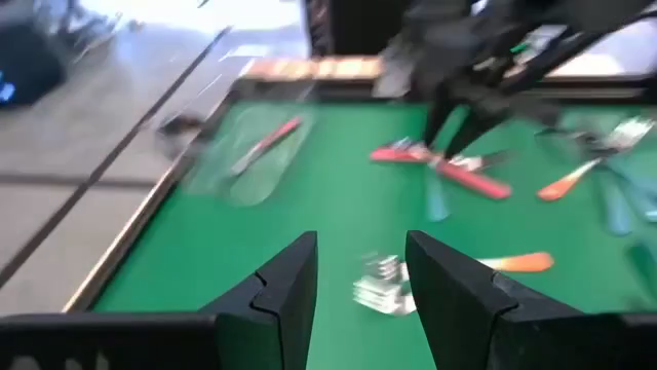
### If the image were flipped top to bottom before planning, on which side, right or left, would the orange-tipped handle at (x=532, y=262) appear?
Right

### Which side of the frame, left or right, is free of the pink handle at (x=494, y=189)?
Left

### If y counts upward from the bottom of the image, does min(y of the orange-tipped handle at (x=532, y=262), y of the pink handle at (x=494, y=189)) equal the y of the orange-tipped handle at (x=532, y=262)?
Yes

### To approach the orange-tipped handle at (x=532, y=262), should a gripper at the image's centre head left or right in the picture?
Right

